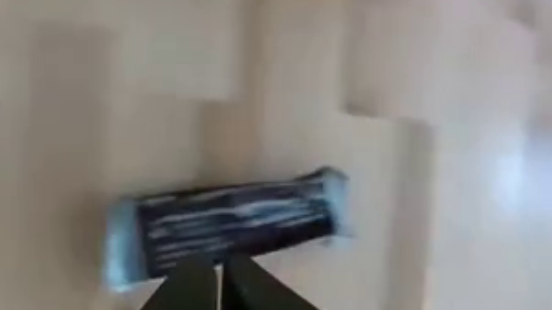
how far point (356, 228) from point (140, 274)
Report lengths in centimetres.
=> 8.9
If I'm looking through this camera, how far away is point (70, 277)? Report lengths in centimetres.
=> 18.9
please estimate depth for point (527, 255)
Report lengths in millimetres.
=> 275
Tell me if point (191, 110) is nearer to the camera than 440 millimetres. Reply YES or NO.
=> YES
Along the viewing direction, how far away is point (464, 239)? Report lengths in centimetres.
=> 26.0
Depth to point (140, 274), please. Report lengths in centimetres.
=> 18.8
